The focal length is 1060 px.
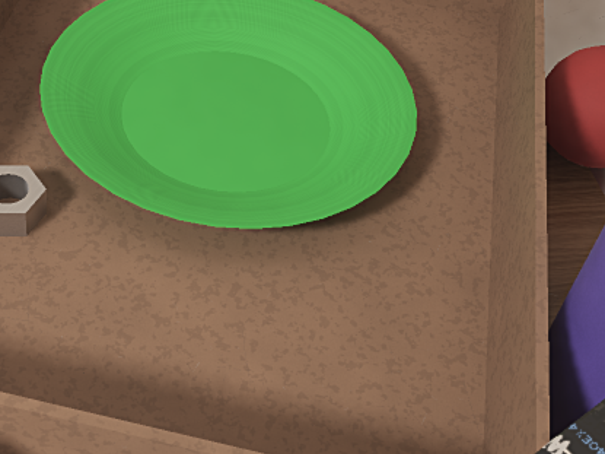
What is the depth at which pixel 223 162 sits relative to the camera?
55.7 cm

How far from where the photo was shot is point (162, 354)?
0.473m

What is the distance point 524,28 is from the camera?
1.941 ft

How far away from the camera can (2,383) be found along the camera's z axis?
1.474 feet

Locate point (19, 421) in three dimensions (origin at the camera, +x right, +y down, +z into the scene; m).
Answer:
(-0.099, 0.068, 0.367)

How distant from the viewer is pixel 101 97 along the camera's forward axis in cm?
57.1

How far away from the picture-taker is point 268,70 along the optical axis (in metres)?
0.614

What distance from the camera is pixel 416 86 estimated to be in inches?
24.80

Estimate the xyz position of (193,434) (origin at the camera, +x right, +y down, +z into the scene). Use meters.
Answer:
(-0.046, 0.088, 0.448)

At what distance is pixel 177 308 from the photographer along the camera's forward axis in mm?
492

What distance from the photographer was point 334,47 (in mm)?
619

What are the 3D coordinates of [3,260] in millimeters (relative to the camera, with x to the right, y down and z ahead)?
(-142, 16, 495)
